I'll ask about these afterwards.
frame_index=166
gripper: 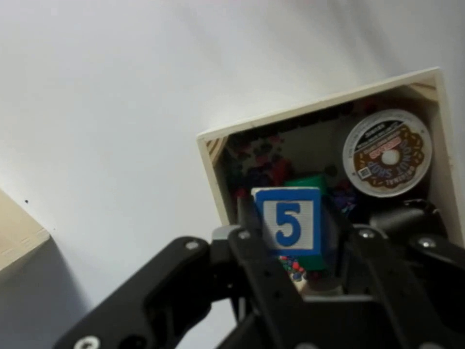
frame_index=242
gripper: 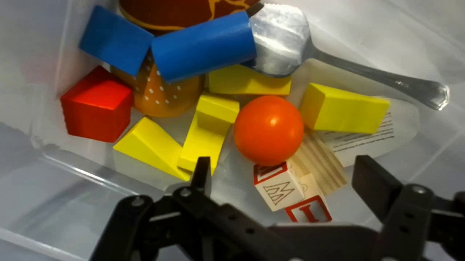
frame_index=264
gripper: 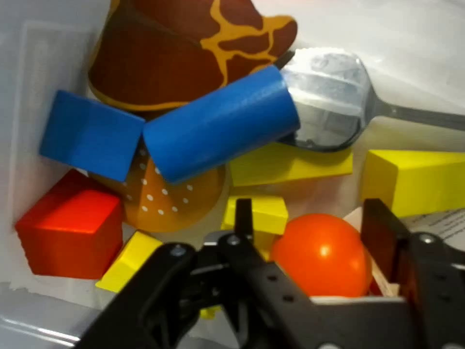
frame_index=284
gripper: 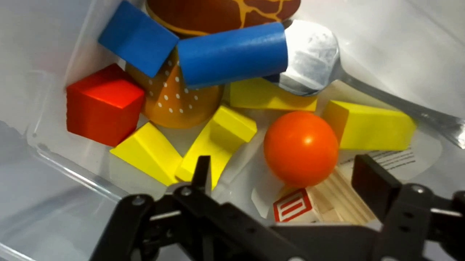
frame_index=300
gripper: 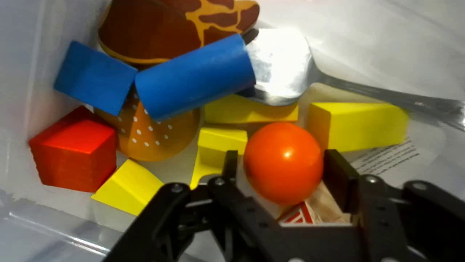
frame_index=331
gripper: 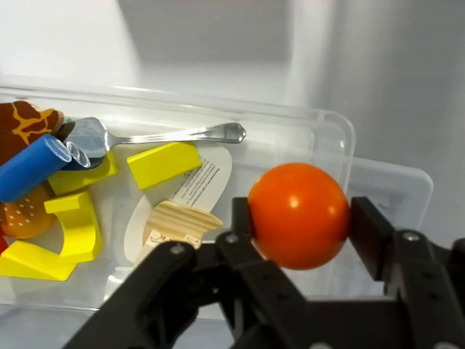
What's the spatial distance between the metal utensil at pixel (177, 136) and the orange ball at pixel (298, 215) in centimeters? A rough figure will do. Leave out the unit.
20
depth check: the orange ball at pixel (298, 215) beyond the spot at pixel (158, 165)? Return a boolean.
False
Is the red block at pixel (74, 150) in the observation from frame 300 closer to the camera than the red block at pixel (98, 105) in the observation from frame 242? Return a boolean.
True
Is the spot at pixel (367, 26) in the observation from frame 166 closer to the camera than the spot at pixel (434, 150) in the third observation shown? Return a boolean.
False
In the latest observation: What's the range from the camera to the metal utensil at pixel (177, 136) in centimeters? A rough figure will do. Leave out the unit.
32
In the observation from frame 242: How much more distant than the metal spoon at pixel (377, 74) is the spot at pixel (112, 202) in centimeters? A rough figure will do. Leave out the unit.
5
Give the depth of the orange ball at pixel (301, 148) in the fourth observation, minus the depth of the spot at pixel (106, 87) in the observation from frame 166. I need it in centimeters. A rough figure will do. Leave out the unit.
-9
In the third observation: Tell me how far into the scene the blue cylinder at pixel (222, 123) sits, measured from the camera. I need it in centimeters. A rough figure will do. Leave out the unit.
13
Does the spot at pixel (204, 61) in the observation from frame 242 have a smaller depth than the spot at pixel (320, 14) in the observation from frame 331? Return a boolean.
True
